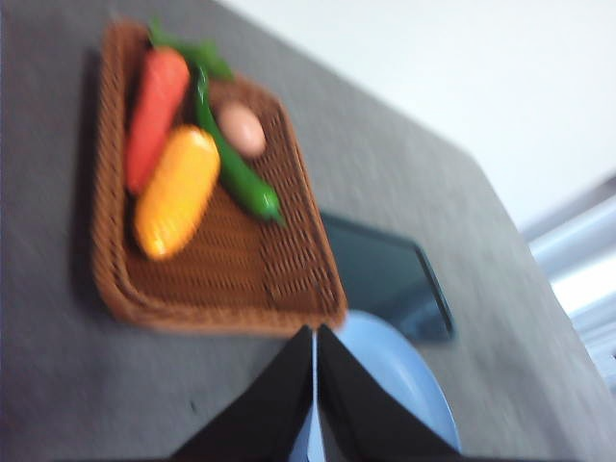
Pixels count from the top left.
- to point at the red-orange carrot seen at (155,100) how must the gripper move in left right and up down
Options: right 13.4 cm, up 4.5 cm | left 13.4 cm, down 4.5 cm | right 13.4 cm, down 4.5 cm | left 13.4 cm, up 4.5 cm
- left 13.4 cm, up 4.5 cm
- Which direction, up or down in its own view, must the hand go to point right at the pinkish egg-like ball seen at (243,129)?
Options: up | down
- up
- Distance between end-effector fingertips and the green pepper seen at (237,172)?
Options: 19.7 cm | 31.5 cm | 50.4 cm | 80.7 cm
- 31.5 cm
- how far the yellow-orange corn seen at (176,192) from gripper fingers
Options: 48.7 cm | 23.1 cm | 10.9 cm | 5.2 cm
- 23.1 cm
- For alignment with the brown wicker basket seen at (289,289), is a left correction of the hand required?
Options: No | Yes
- Yes
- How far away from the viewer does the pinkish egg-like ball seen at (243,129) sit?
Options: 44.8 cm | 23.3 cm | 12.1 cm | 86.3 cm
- 44.8 cm
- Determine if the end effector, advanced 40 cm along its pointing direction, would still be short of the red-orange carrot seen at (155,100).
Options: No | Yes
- No
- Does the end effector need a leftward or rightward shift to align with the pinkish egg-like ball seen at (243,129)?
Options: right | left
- left
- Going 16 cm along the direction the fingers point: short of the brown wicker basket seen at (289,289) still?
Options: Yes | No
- Yes
